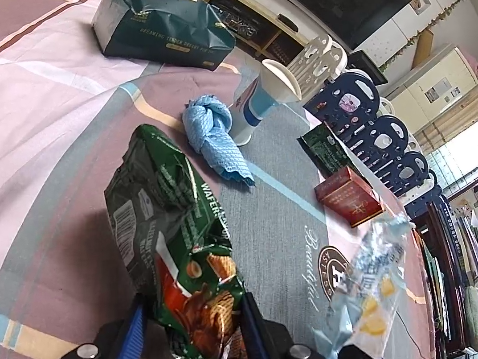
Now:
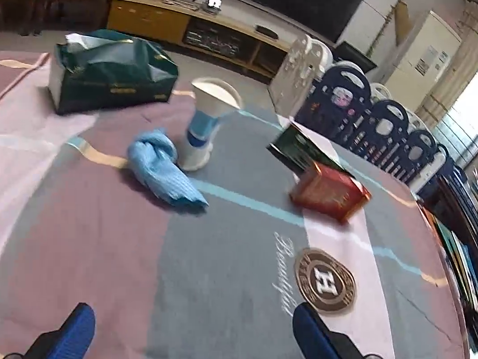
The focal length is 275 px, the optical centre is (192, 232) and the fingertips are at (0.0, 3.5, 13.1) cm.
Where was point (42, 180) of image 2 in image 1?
[90, 123]
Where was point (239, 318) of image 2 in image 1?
[277, 302]
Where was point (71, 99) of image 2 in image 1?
[123, 42]
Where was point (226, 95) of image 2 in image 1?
[288, 82]
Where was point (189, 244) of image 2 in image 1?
[236, 220]
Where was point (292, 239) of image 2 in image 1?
[317, 234]
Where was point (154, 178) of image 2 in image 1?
[210, 146]
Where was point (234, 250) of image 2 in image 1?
[273, 235]
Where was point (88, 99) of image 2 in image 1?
[141, 47]
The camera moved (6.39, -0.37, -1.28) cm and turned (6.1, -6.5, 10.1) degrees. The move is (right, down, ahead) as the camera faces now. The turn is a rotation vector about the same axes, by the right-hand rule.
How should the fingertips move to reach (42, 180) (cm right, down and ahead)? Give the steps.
In image 1: (90, 123)
Lens distortion: too large to triangulate
Depth by eye: about 20.5 cm
Right of the camera: about -12.7 cm
Down from the camera: about -4.4 cm
Offset = (right, down, depth) - fingertips = (-12.7, -4.4, 20.5) - (0.0, 3.5, 13.1) = (-12.7, -7.9, 7.4) cm
Is that point where the fingertips would close? no
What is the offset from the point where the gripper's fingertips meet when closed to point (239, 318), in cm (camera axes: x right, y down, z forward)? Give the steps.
In image 1: (277, 302)
Lens distortion: small
Corrected for the turn = (277, 302) rotated by (-6.1, 6.5, -10.1) degrees = (331, 318)
Disparity in x = 331 - 239 = 92 px
Pixels from centre = 331 - 192 = 139 px
Depth = (focal length * move right - pixels from centre * move ahead) / disparity = (275 * 6.39 - 139 * (-1.28)) / 92 = (1757.25 - (-177.92)) / 92 = 1935.17 / 92 = 21.0 cm
Right of the camera: about 3.8 cm
Down from the camera: about 7.0 cm
Offset = (right, down, depth) - fingertips = (3.8, 7.0, 21.0) - (0.0, 3.5, 13.1) = (3.8, 3.5, 7.9) cm
Is that point where the fingertips would close? no
